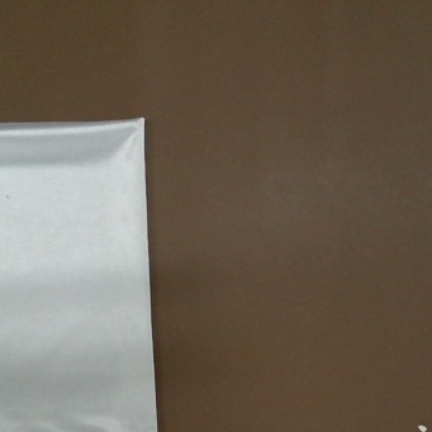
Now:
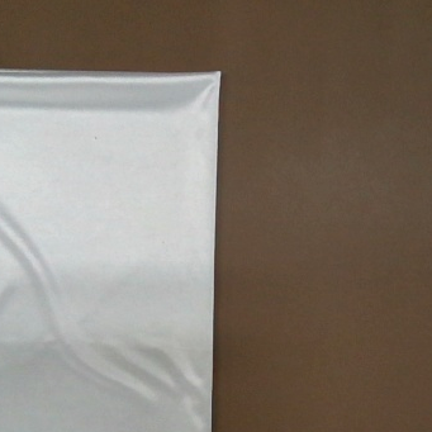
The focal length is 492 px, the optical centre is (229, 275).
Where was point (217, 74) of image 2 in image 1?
[140, 120]
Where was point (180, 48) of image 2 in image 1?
[97, 94]
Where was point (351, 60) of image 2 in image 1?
[284, 100]
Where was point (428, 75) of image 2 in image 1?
[366, 113]
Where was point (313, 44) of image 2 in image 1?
[243, 85]
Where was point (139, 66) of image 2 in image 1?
[52, 115]
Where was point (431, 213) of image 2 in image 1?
[380, 258]
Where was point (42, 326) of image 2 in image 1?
out of view
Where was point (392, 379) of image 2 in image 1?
out of view
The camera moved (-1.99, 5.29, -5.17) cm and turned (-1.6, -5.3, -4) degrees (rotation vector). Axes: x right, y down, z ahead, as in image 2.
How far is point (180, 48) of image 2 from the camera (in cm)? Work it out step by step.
Same point in image 1: (97, 94)
Lens distortion: small
Without the rotation = (97, 94) rotated by (1.6, 5.3, 4) degrees = (157, 75)
Disparity in y = 75 - 48 = 27 px
Pixels from centre = 75 - 275 = -200 px
Depth = (focal length × move down - pixels from centre × move ahead) / disparity = (492 × 5.29 - (-200) × (-5.17)) / 27 = (2602.68 - 1034) / 27 = 1568.68 / 27 = 58.1 cm
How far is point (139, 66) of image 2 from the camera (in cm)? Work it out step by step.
Same point in image 1: (52, 115)
Lens distortion: small
Without the rotation = (52, 115) rotated by (1.6, 5.3, 4) degrees = (112, 94)
Disparity in y = 94 - 66 = 28 px
Pixels from centre = 94 - 275 = -181 px
Depth = (focal length × move down - pixels from centre × move ahead) / disparity = (492 × 5.29 - (-181) × (-5.17)) / 28 = (2602.68 - 935.77) / 28 = 1666.91 / 28 = 59.5 cm
